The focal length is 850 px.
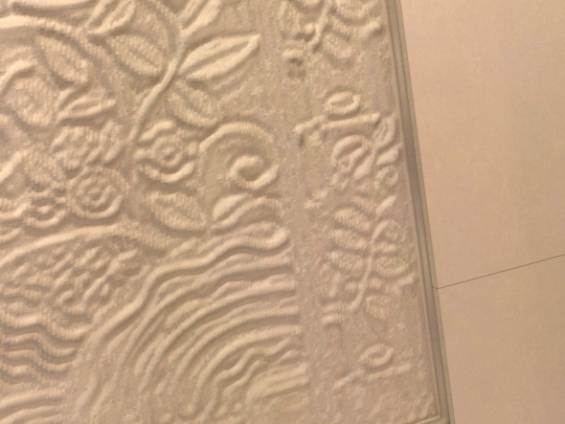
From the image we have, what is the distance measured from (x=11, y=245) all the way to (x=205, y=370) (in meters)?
0.34

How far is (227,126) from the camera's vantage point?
4.11 feet

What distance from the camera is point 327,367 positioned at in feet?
4.45

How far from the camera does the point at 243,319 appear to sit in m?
1.29

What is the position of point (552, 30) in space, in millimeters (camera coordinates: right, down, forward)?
(446, -302, 1412)

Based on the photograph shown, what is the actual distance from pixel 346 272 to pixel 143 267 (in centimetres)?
32

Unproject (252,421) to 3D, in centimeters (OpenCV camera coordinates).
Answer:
(-5, 32, 132)

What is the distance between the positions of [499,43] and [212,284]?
0.60 meters

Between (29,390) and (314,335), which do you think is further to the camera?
(314,335)

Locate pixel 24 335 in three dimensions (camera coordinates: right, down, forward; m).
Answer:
(-0.36, 0.17, 1.17)

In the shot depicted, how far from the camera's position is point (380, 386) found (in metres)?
1.39

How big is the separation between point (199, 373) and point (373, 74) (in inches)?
21.0

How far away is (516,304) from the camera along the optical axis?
144 centimetres

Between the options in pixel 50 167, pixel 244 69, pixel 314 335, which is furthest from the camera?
pixel 314 335

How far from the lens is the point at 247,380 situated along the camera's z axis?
130 cm

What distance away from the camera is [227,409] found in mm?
1298

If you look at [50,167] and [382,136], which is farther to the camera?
[382,136]

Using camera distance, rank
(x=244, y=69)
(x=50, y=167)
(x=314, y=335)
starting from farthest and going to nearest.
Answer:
1. (x=314, y=335)
2. (x=244, y=69)
3. (x=50, y=167)

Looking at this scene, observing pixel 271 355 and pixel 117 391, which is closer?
pixel 117 391

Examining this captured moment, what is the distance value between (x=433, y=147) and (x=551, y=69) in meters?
0.26

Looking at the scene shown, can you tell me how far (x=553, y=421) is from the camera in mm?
1500

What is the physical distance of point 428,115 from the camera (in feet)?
4.40

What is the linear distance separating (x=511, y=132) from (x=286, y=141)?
0.39 metres
